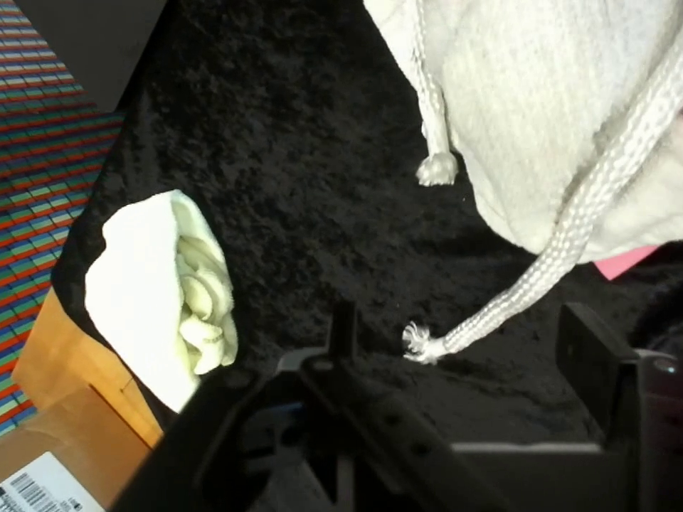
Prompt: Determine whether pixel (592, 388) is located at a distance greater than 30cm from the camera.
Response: No.

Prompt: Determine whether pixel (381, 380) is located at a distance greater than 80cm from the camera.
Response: No.

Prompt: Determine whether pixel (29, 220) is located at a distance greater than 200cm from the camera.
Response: No.

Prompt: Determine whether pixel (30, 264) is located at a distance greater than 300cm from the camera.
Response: No.

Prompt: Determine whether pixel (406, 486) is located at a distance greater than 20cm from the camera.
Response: No.

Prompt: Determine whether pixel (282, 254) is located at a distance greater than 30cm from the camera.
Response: Yes.

